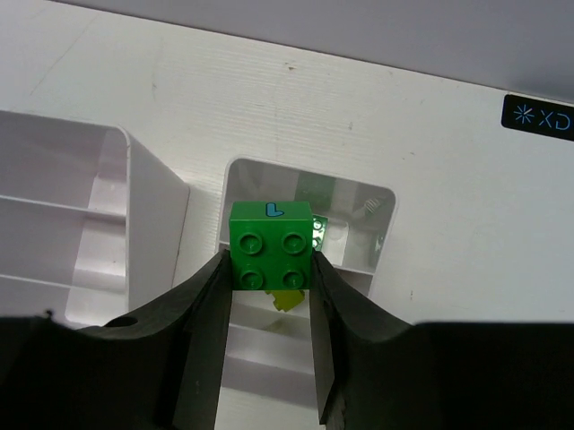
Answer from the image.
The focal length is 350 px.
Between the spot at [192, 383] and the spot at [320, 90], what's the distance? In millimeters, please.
Roughly 309 mm
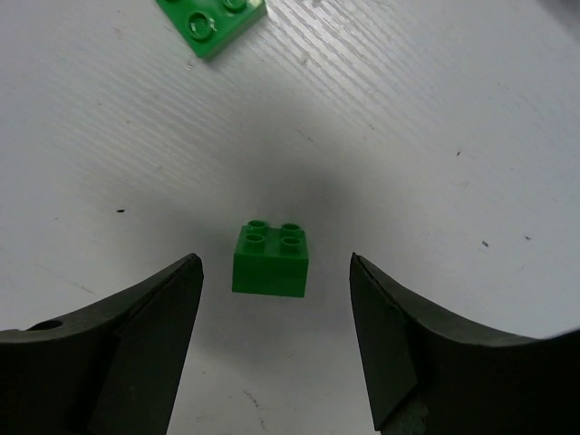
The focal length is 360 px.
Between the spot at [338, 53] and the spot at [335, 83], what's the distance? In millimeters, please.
Roughly 12 mm
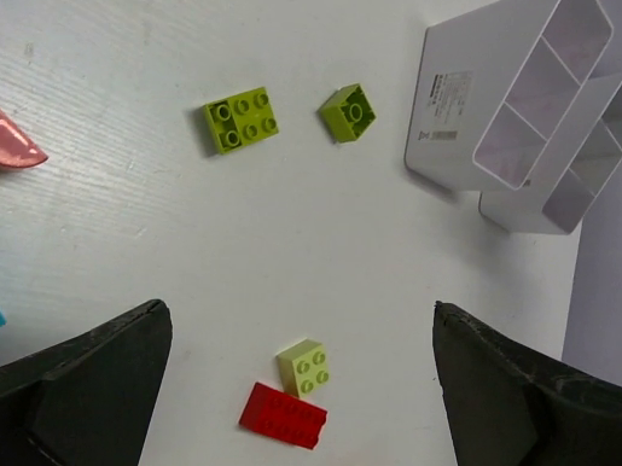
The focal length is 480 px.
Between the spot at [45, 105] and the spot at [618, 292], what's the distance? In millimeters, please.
Roughly 819 mm
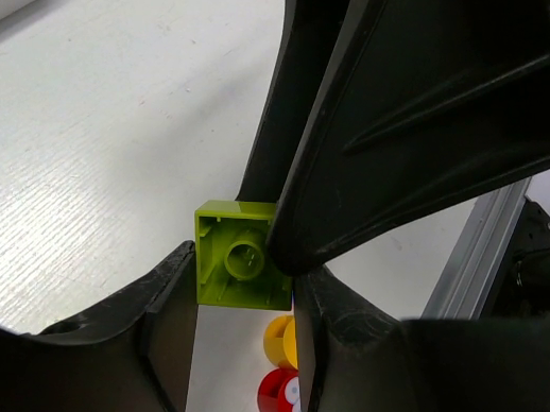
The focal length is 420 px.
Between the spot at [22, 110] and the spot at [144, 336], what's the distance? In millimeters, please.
Roughly 258 mm
